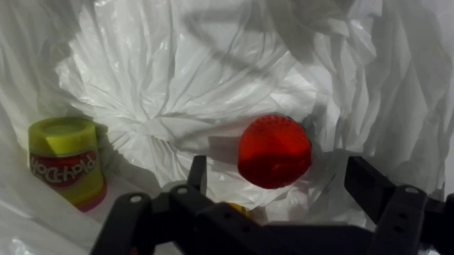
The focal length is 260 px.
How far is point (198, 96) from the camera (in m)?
0.169
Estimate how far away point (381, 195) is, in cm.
12.5
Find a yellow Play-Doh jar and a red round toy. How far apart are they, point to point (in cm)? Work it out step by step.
Yellow Play-Doh jar: at (66, 156), depth ≈ 16.3 cm
Red round toy: at (275, 152), depth ≈ 15.0 cm
Difference in the image plane ≈ 12.9 cm
Depth difference = 16.3 − 15.0 = 1.3 cm
Total distance = √(difference in the image plane² + depth difference²) = √(12.9² + 1.3²) = 13.0 cm
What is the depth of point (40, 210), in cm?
14.5
